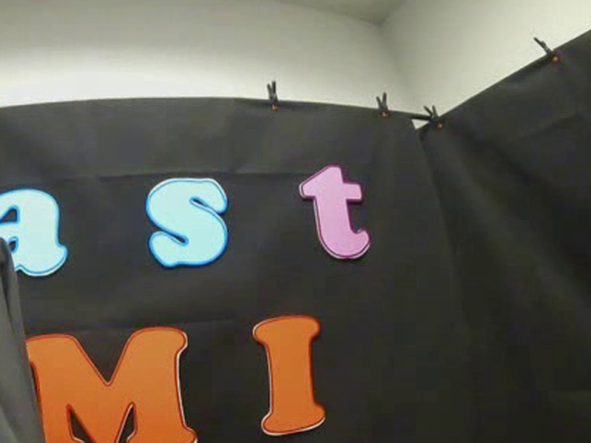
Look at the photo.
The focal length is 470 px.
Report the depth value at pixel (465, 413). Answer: about 1126 millimetres
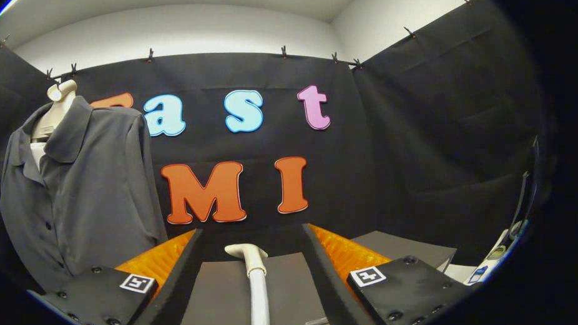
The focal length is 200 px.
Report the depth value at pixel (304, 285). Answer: about 354 millimetres
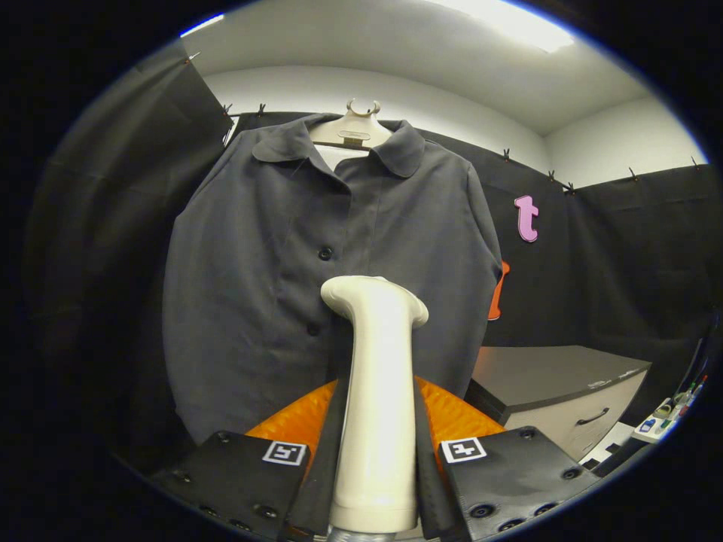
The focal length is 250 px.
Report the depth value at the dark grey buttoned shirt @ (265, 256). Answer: about 274 millimetres
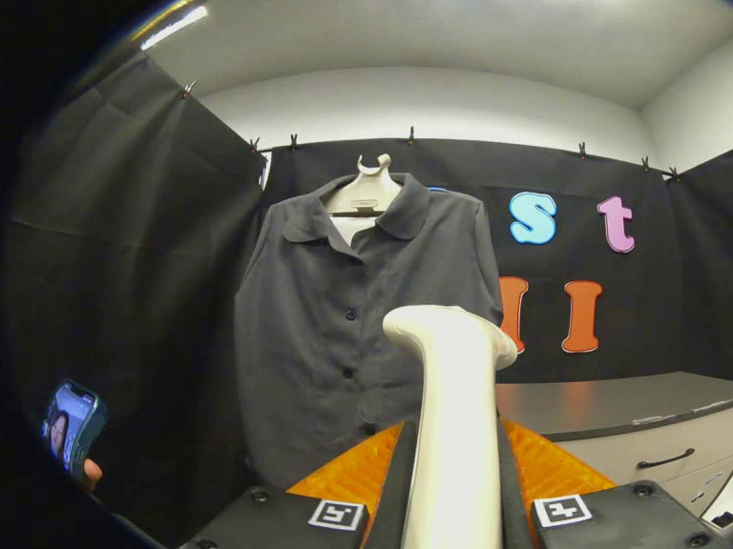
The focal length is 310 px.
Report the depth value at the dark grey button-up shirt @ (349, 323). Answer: about 462 millimetres
